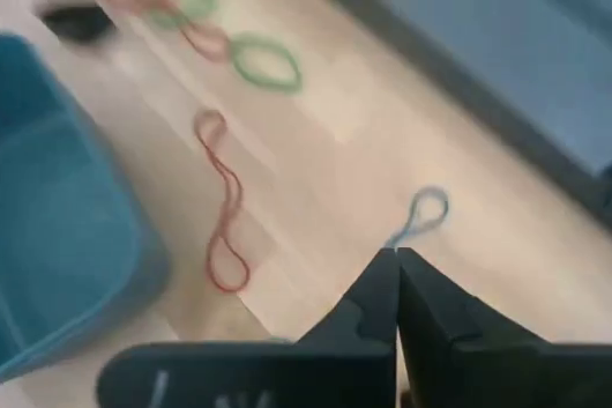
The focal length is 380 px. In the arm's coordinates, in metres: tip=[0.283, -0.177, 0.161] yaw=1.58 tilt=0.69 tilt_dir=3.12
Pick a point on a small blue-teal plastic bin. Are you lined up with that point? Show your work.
Small blue-teal plastic bin: at (77, 262)
Going straight down, the gripper lands at: (361, 309)
Gap right in the image ≈ -0.207 m
Gap up in the image ≈ 0.031 m
Image right, in the arm's axes = (cos(yaw), sin(yaw)) = (cos(1.58), sin(1.58)) = (-0.009, 1.000)
Image up, in the arm's axes = (-sin(yaw), cos(yaw)) = (-1.000, -0.009)
Move = gap right · image right + gap up · image up = -0.207 · (-0.009, 1.000) + 0.031 · (-1.000, -0.009) = (-0.029, -0.207) m
Goal = tip + move = (0.283, -0.177) + (-0.029, -0.207) = (0.254, -0.384) m
Length of the move = √((-0.029)² + (-0.207)²) = 0.209 m
Lined up (within 0.02 m)? 0.209 ≥ 0.02, so no
